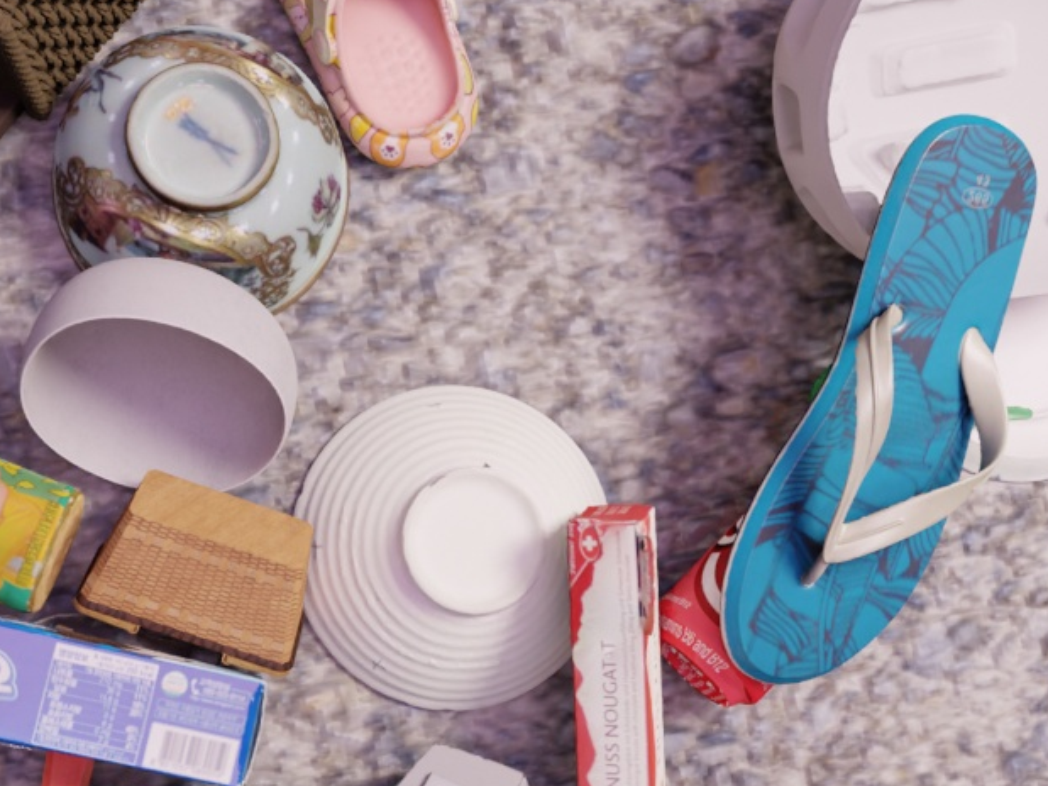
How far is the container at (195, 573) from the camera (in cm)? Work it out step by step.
Edges: (99, 549), (303, 617)
True span parallel to the image plane ≈ 10.8 cm
Span in pixels = √((303 - 99)² + (617 - 549)²) = 215 px
Focal length ≈ 1550 px
Depth = focal length · true span / span in pixels = 1550 · 10.8 / 215 = 77.9 cm
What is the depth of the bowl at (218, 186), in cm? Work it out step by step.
Edges: (52, 173), (350, 173)
True span parallel to the image plane ≈ 15.1 cm
Span in pixels = 350 - 52 = 298 px
Depth = focal length · true span / span in pixels = 1550 · 15.1 / 298 = 78.5 cm
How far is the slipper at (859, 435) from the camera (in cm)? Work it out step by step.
Edges: (1006, 127), (762, 683)
True span parallel to the image plane ≈ 29.6 cm
Span in pixels = √((1006 - 762)² + (683 - 127)²) = 607 px
Depth = focal length · true span / span in pixels = 1550 · 29.6 / 607 = 75.6 cm
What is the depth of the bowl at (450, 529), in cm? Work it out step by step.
Edges: (450, 386), (450, 711)
True span parallel to the image plane ≈ 17.0 cm
Span in pixels = 711 - 386 = 325 px
Depth = focal length · true span / span in pixels = 1550 · 17.0 / 325 = 81.1 cm
